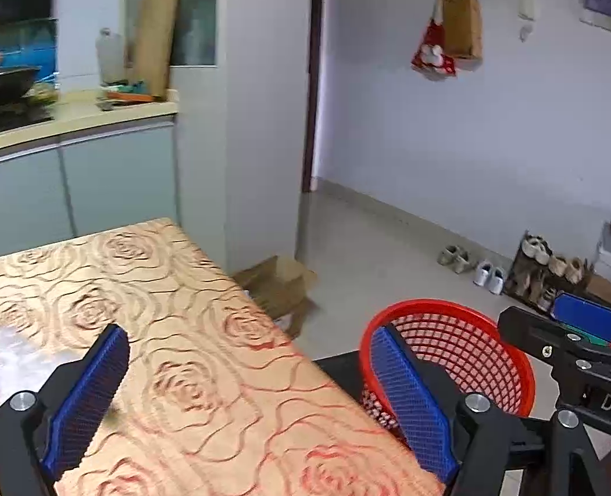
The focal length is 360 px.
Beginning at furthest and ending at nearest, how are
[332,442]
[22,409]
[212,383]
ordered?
[212,383] → [332,442] → [22,409]

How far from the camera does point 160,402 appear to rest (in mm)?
251

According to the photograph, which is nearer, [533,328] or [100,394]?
[100,394]

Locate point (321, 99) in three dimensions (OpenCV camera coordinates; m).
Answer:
(0.136, -1.014, 2.312)

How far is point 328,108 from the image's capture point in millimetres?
2325

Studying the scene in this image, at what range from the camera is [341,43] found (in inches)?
80.85

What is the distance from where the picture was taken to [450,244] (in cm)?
200.7

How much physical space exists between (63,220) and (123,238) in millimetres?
619

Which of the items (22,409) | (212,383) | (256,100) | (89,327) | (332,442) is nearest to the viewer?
(22,409)

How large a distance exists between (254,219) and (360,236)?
104.2 cm

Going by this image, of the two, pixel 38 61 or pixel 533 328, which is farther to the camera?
pixel 38 61

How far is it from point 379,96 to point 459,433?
2.226 metres

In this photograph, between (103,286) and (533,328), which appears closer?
(533,328)

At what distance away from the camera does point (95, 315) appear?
323mm

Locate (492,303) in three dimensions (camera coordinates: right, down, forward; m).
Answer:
(0.914, 0.268, 1.559)

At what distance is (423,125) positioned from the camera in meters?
1.909

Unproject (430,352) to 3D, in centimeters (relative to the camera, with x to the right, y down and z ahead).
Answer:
(16.9, 13.7, 44.3)

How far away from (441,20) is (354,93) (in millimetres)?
782

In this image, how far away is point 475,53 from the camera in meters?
1.457

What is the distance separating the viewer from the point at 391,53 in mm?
1858

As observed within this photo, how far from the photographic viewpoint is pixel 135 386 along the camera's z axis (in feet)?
0.850

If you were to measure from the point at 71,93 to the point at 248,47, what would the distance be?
2.892 ft

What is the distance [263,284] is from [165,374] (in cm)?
90.0
